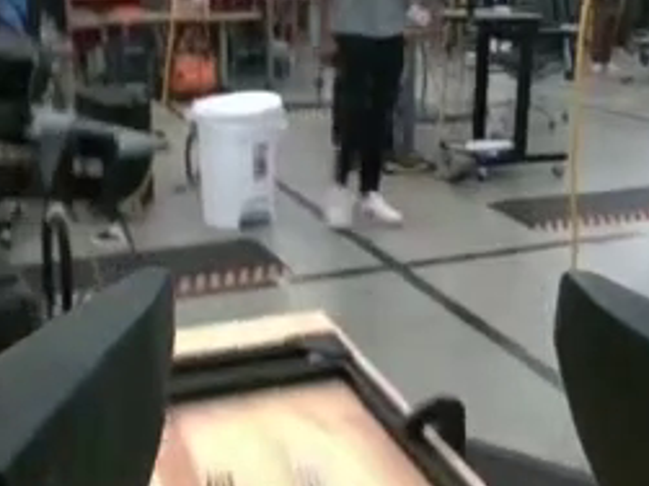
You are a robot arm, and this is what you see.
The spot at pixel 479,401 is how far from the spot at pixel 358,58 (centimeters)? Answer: 183.1 centimeters
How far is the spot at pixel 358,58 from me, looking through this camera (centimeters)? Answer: 379.8 centimeters
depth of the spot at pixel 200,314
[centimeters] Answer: 308.0 centimeters
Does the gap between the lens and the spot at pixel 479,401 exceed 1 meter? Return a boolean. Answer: true
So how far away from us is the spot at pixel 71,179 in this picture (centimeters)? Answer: 62.0 centimeters
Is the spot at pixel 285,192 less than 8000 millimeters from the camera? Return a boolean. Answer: true
